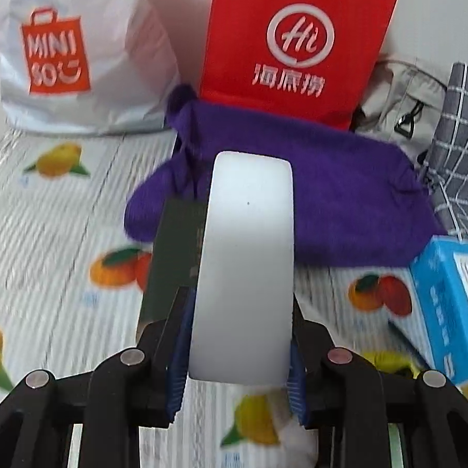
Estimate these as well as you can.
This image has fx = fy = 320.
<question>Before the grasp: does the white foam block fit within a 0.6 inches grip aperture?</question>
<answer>No.</answer>
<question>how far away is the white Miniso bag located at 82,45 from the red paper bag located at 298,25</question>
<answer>Approx. 9.8 inches.</answer>
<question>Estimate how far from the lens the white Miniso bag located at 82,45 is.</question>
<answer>Approx. 10.3 inches.</answer>
